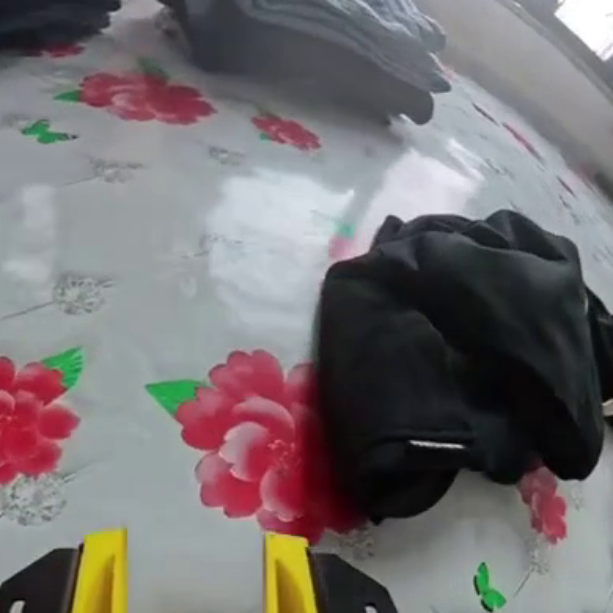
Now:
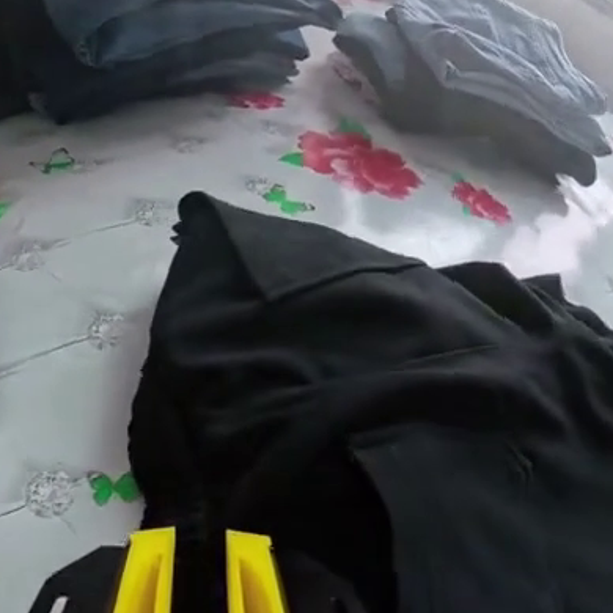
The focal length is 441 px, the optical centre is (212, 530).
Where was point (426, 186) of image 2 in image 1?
[220, 114]
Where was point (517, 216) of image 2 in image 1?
[330, 145]
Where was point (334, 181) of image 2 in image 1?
[109, 113]
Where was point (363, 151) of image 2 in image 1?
[155, 88]
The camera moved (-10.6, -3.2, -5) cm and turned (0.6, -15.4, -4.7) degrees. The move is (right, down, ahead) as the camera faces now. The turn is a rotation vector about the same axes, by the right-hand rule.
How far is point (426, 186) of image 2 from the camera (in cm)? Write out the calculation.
Same point in image 1: (220, 114)
Lens distortion: too large to triangulate
Estimated depth ≈ 36.9 cm
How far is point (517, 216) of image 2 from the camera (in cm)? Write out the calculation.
Same point in image 1: (330, 145)
Lens distortion: too large to triangulate
Estimated depth ≈ 37.5 cm
